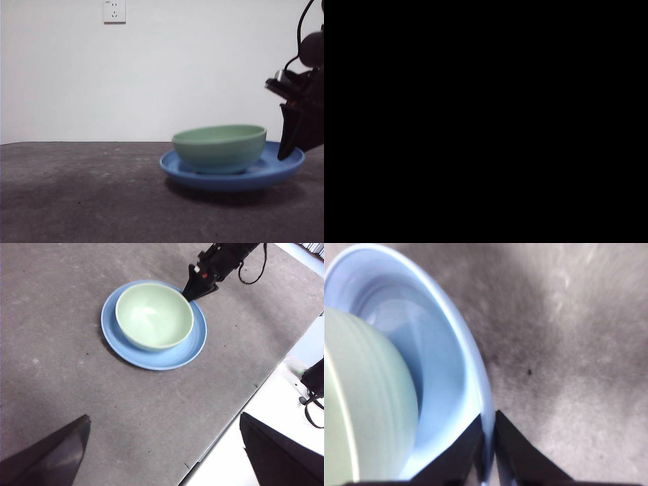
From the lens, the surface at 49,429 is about 323 millimeters away.
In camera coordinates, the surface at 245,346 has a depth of 521 millimeters.
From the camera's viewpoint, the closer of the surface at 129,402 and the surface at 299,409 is the surface at 129,402.
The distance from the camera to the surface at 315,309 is 688 millimeters.
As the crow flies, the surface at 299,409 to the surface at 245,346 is 166 millimeters.
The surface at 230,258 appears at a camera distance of 426 millimeters.
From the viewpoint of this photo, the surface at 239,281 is 659 millimeters away.
